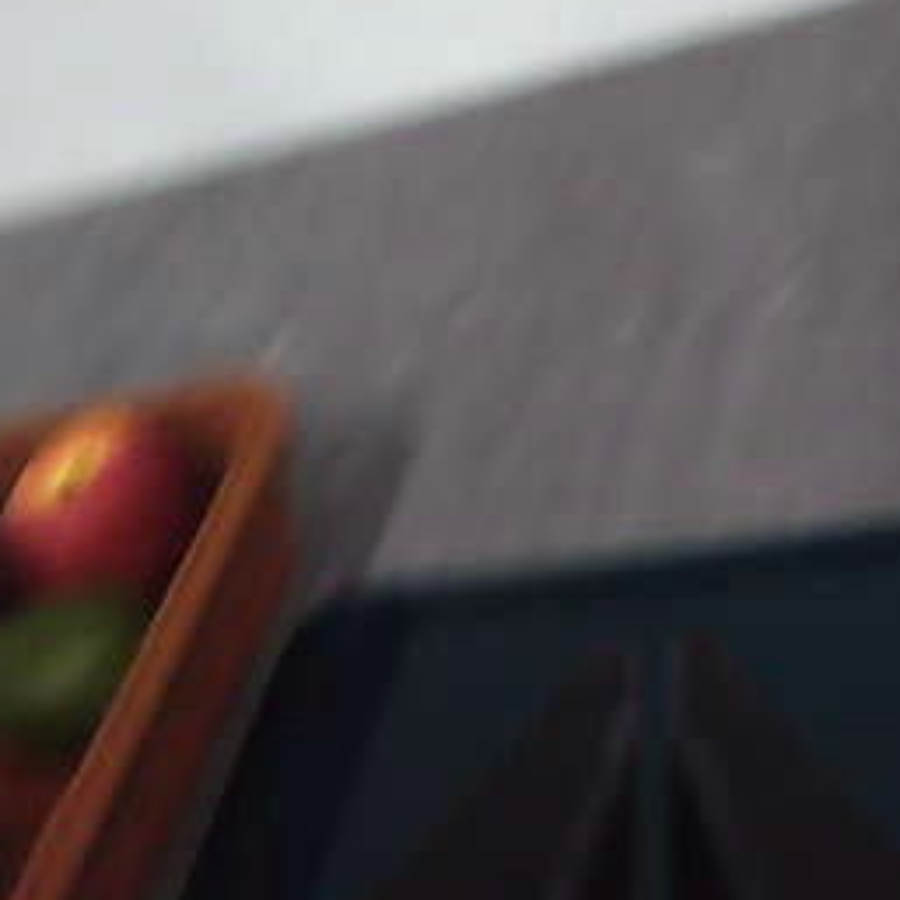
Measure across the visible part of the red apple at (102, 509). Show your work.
Actual size ≈ 7.0 cm
Edges: (59, 587), (153, 418)
Size in pixels = √((153 − 59)² + (587 − 418)²) = 193 px
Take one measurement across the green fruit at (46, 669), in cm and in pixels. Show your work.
Actual size ≈ 5.4 cm
Edges: (11, 740), (85, 593)
Size in pixels = √((85 − 11)² + (740 − 593)²) = 165 px
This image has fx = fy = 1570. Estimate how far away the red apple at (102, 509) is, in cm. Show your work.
Distance = focal length × actual size / size in pixels = 1570 × 7.0 / 193 = 56.9 cm
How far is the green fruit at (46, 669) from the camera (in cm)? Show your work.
Distance = focal length × actual size / size in pixels = 1570 × 5.4 / 165 = 51.4 cm
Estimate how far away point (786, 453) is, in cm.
54.9
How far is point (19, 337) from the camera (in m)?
0.855
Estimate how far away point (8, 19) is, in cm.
89.0
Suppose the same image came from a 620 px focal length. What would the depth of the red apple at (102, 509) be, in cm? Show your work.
Distance = focal length × actual size / size in pixels = 620 × 7.0 / 193 = 22.5 cm
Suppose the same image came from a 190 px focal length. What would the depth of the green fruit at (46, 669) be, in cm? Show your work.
Distance = focal length × actual size / size in pixels = 190 × 5.4 / 165 = 6.2 cm
